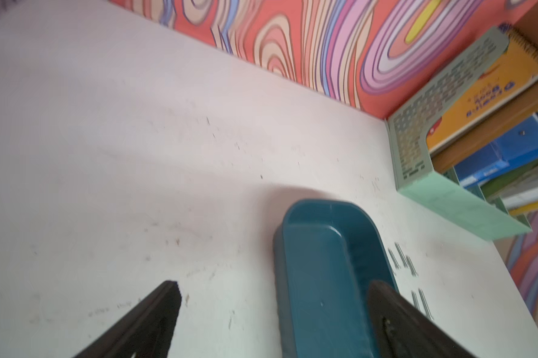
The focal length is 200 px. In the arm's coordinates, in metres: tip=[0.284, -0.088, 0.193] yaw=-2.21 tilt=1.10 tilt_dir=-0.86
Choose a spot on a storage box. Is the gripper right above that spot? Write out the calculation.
Storage box: pixel (321, 282)
Spot straight below the gripper: (209, 309)
Offset right in the image: about 0.156 m
Offset up in the image: about 0.035 m
Image right, in the arm's axes = (cos(yaw), sin(yaw)) = (cos(-2.21), sin(-2.21)) = (-0.597, -0.803)
Image up, in the arm's axes = (-sin(yaw), cos(yaw)) = (0.803, -0.597)
Move = offset right * image right + offset up * image up = 0.156 * (-0.597, -0.803) + 0.035 * (0.803, -0.597) = (-0.065, -0.146) m
Goal = tip + move = (0.284, -0.088) + (-0.065, -0.146) = (0.219, -0.234) m
Distance to move = sqrt((-0.065)^2 + (-0.146)^2) = 0.160 m
Lined up (within 0.02 m)? 0.160 >= 0.02, so no
